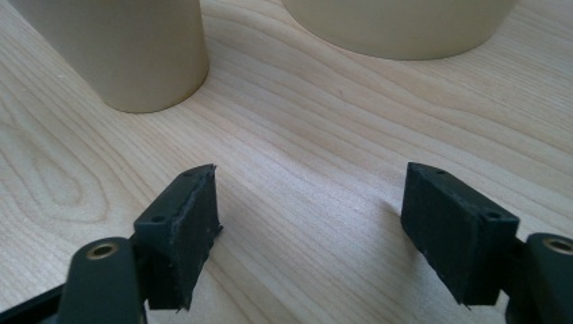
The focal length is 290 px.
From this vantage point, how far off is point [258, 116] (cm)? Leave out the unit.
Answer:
12.9
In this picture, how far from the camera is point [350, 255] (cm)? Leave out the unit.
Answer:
9.9
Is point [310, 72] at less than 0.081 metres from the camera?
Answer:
no
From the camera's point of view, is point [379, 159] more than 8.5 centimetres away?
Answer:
yes
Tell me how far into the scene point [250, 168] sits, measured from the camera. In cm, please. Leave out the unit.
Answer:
11.6
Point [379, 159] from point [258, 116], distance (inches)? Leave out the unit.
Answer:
2.1
